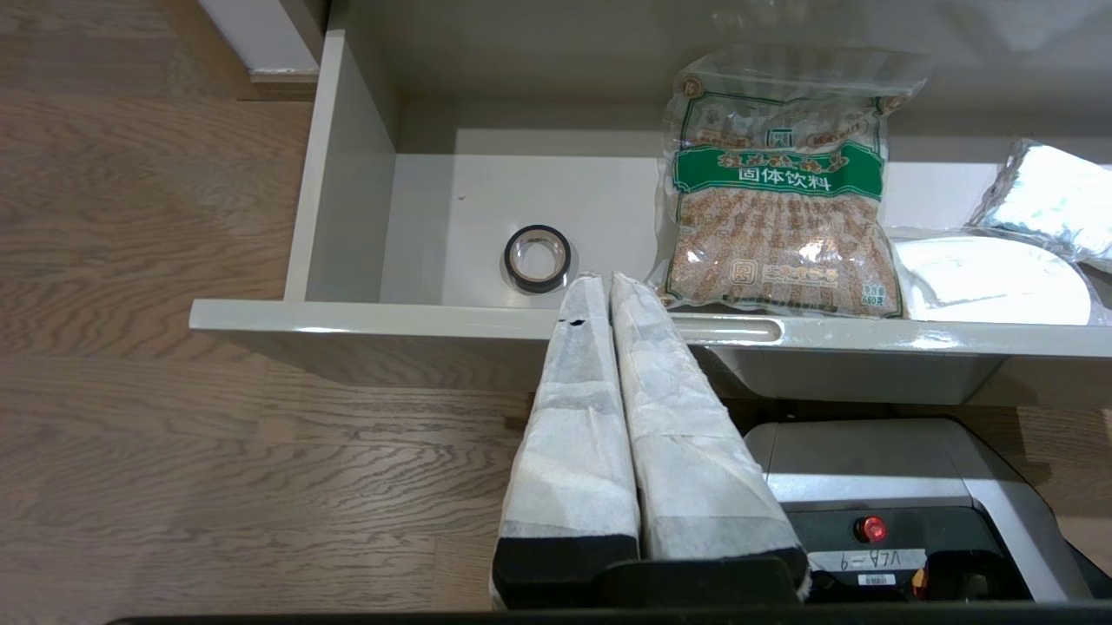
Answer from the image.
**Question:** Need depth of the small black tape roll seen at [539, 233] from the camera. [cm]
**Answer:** Measured from the camera, the small black tape roll seen at [539, 233] is 55.0 centimeters away.

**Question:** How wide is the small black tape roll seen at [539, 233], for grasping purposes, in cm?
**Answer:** For the small black tape roll seen at [539, 233], the width is 6.2 centimeters.

